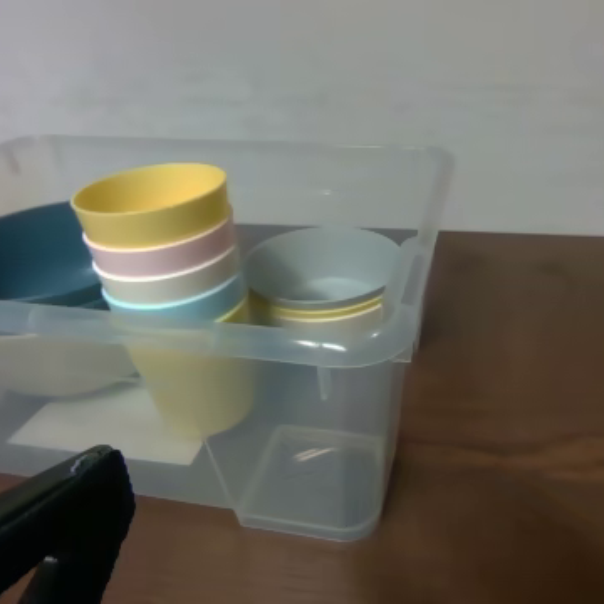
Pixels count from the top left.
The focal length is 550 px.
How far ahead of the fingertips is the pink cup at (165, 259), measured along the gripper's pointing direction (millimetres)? approx. 166 mm
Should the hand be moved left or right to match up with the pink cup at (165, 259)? left
